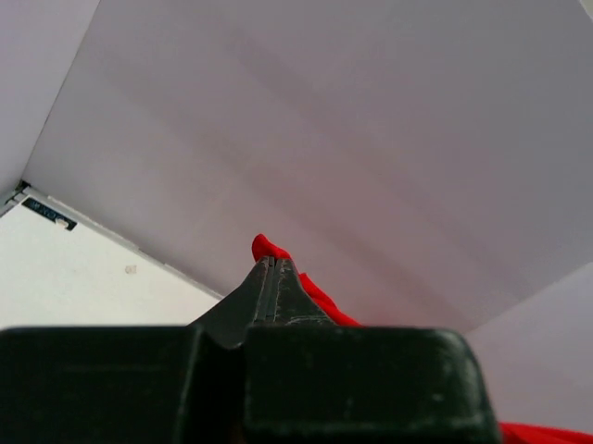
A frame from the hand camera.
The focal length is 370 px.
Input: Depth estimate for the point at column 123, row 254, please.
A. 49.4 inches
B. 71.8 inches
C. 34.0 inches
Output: C
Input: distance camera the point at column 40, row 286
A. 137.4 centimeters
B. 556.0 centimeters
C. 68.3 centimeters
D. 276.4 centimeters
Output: C
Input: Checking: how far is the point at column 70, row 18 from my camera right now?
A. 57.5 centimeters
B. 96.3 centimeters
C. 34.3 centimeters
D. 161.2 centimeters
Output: A
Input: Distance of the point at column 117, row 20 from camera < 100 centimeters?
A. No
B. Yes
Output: B
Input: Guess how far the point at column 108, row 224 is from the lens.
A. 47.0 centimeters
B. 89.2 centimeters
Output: B
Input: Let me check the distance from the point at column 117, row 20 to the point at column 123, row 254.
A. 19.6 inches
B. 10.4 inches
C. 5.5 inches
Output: A
